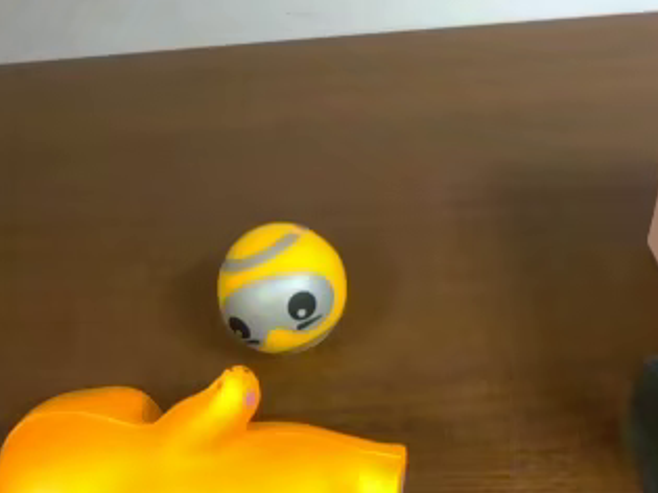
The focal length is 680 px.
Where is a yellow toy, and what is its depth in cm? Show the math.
Pixel: (107, 468)
Endpoints: (3, 449), (404, 449)
Size in pixels = 404 - 3 = 401 px
Actual size ≈ 13.2 cm
Depth = focal length * actual size / size in pixels = 680 * 13.2 / 401 = 22.4 cm
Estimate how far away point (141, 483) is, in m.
0.212
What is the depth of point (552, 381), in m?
0.288
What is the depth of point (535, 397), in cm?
28.2
